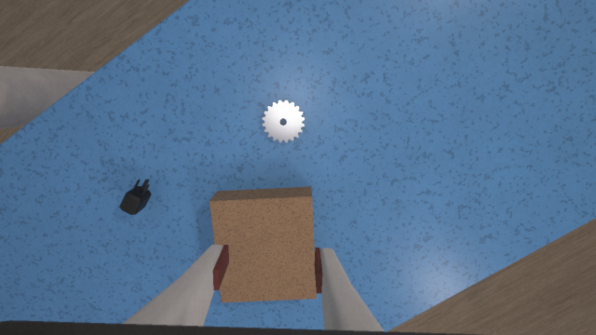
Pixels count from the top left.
end effector lateral offset to the box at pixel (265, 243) = Left by 30 mm.
forward distance from the fingertips along the tool axis to the plug = 257 mm.
hand-cam up/down offset from the tool axis to the gear = Up by 28 mm.
alignment offset from the gripper's centerline to the spot at pixel (394, 86) = Right by 127 mm, then up by 61 mm.
fingertip-to-spot at pixel (185, 223) lateral offset = Left by 141 mm.
